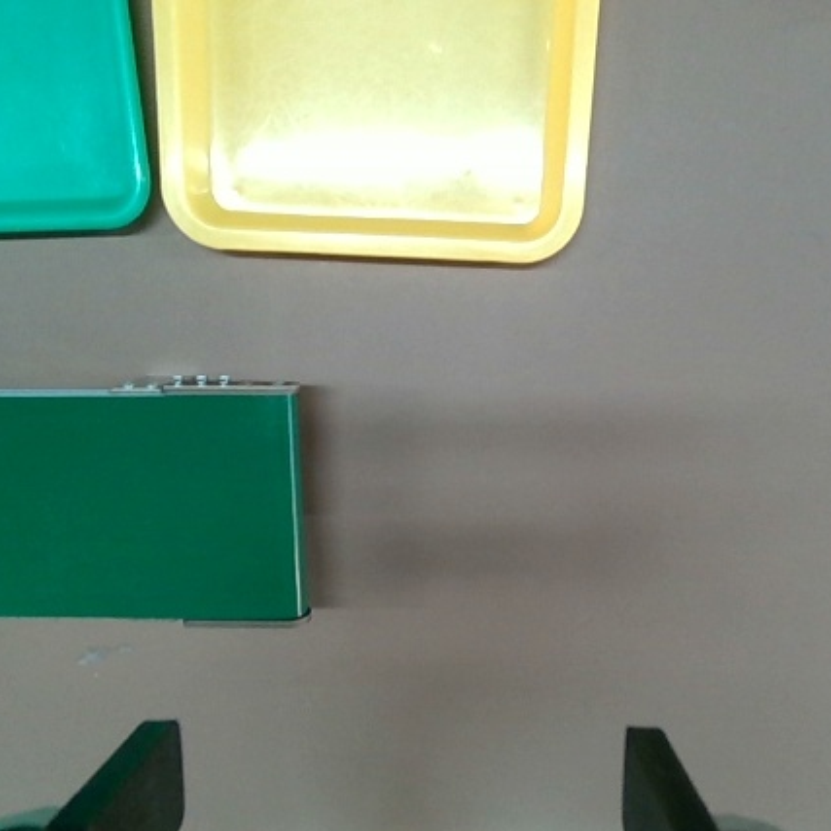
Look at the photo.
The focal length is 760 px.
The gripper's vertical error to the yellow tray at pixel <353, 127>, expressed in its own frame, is 243 mm up.
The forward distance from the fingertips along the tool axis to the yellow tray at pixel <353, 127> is 353 mm.
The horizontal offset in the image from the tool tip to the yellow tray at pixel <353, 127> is 55 mm to the left.
